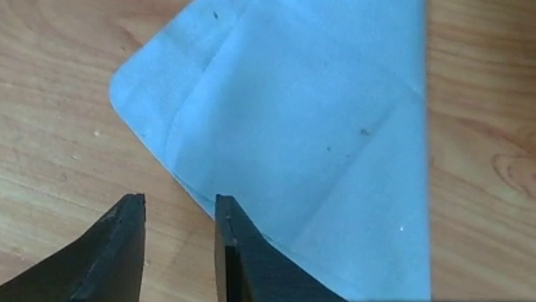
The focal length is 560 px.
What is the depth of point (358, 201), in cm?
17.8
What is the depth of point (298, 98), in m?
0.173
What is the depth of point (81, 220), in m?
0.183
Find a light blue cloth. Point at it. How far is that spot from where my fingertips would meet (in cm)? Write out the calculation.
Where the fingertips would meet: at (178, 209), depth: about 14.9 cm
Light blue cloth: at (268, 94), depth: about 17.3 cm
Ahead = object depth - fingertip depth = 17.3 - 14.9 = 2.4 cm
Right of the fingertips: about 2.7 cm
Down from the fingertips: about -3.2 cm
Total distance = sqrt(ahead^2 + right^2 + down^2) = sqrt(2.4^2 + 2.7^2 + (-3.2)^2) = 4.8 cm
